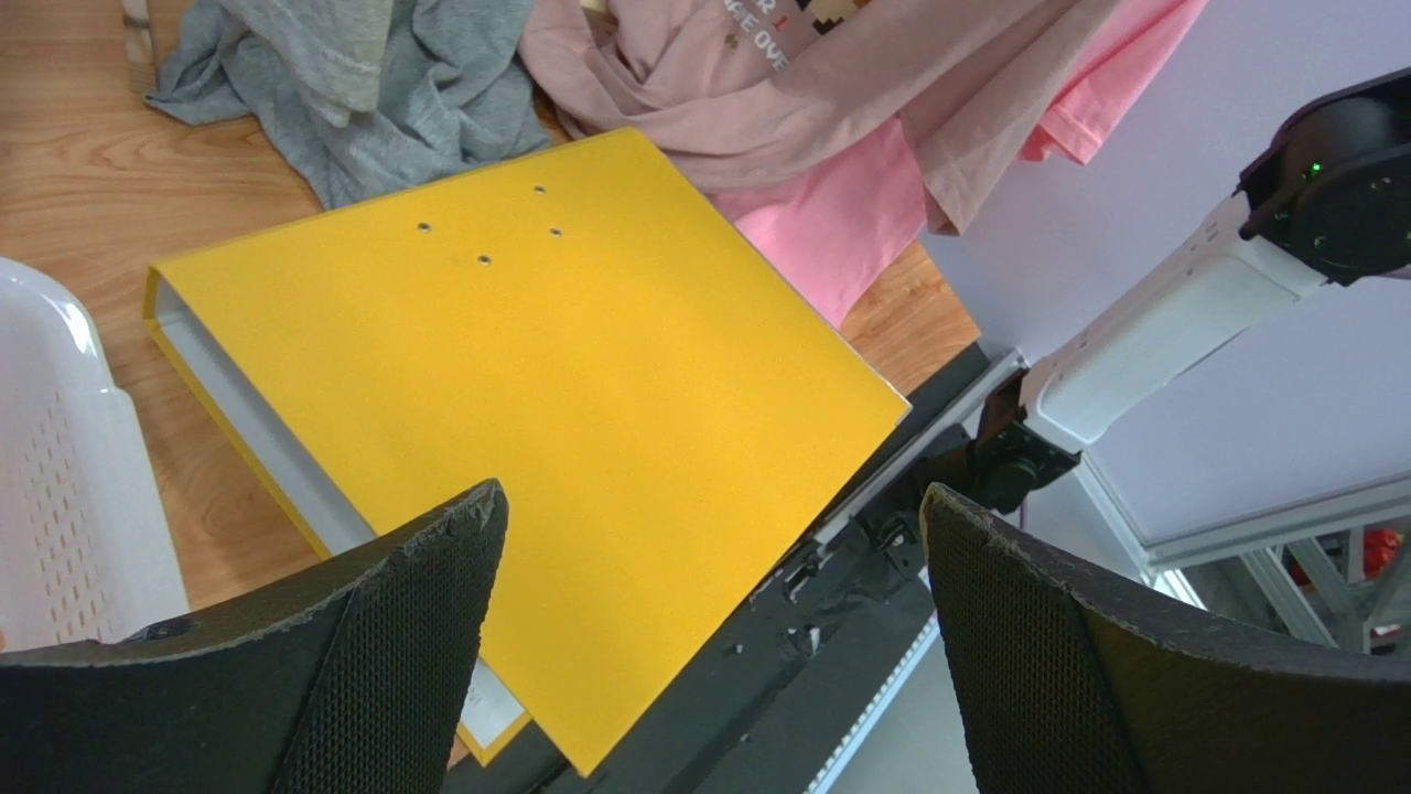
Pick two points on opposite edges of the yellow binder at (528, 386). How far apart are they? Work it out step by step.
True span ~ 28.2 cm
Opposite edges: (333, 211), (753, 587)
Span in pixels = sqrt((753 - 333)**2 + (587 - 211)**2) = 564 px
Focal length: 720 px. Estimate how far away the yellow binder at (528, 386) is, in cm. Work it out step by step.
Distance = focal length * true span / span in pixels = 720 * 28.2 / 564 = 36.0 cm
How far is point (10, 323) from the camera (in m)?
0.248
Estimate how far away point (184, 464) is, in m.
0.346
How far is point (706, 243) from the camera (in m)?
0.481
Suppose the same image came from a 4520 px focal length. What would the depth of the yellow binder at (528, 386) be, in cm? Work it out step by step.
Distance = focal length * true span / span in pixels = 4520 * 28.2 / 564 = 226.0 cm
